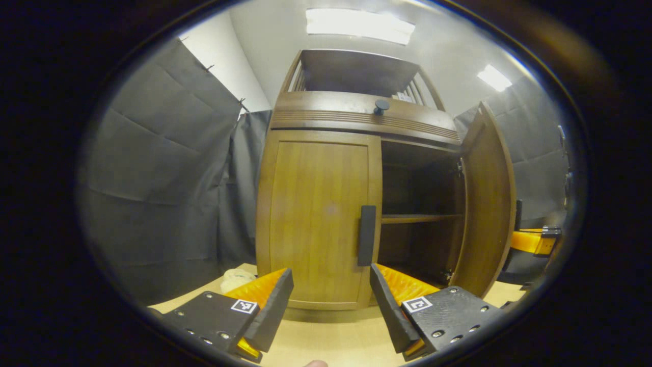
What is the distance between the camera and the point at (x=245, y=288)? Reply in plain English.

Roughly 8.5 centimeters.

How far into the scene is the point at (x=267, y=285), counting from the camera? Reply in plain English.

Around 9.8 centimeters.

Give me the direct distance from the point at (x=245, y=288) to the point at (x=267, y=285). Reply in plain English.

Close to 1.9 centimeters.

